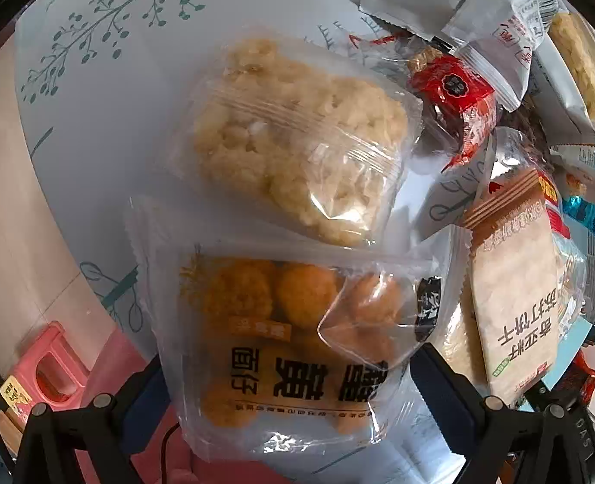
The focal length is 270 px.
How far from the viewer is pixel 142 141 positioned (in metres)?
0.101

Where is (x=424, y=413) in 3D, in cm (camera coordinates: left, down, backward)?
(-9.3, 12.0, -14.6)

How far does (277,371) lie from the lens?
0.079 meters

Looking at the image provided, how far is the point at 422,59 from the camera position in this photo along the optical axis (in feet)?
0.328

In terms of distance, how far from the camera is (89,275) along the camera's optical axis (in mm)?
103

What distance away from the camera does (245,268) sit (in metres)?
0.080

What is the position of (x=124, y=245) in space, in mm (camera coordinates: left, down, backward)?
(81, 0, -106)

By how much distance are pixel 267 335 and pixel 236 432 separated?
0.047 metres

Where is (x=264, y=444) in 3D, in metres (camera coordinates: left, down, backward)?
(0.013, 0.080, -0.083)

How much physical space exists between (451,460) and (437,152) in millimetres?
292

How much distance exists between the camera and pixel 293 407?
0.082 m

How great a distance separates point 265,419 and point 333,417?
0.085ft

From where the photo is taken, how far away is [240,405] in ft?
0.262

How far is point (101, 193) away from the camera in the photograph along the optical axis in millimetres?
101

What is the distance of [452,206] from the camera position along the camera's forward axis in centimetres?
12.4

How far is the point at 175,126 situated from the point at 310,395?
12.3cm

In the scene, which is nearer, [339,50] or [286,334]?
[286,334]

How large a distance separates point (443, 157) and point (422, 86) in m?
0.039

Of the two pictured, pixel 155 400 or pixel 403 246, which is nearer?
pixel 155 400

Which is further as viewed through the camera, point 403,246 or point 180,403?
point 403,246
